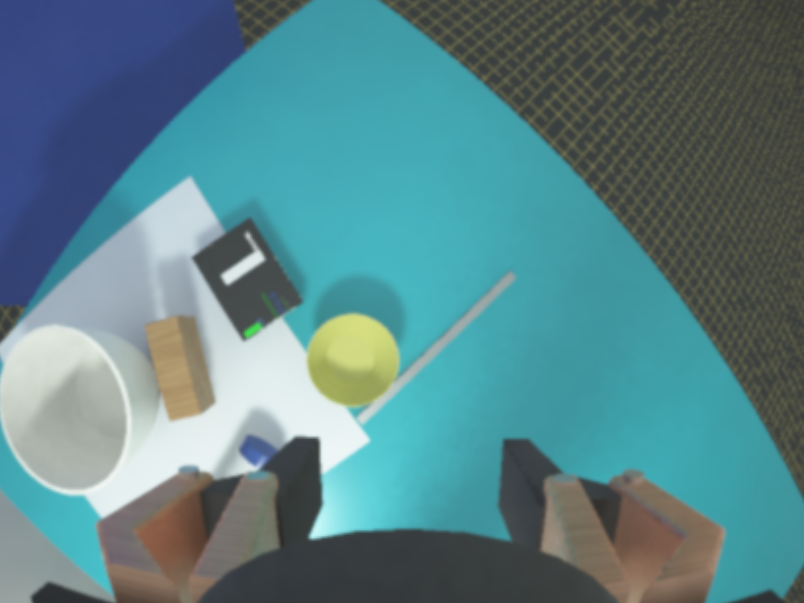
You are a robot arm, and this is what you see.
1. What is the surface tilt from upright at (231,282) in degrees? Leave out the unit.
90
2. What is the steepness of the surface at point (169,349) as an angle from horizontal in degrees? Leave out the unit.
0
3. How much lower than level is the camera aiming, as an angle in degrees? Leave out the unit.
80
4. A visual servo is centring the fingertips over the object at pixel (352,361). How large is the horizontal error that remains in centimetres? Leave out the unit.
0.5
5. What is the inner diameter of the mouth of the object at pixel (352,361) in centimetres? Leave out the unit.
8.6
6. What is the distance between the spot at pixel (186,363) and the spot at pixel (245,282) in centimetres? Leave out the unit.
9.8
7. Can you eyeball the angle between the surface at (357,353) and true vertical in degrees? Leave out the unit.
90
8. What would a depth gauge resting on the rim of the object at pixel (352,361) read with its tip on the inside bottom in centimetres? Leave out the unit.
3.7
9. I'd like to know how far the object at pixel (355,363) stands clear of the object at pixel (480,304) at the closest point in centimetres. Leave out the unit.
1.9
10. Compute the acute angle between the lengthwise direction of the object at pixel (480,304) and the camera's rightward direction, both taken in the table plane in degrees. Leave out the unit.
43
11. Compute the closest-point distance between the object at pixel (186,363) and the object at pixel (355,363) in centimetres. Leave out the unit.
10.5
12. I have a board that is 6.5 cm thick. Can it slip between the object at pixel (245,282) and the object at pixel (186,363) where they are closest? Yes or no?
no
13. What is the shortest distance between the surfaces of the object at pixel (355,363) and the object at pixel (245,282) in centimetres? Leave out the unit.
3.5
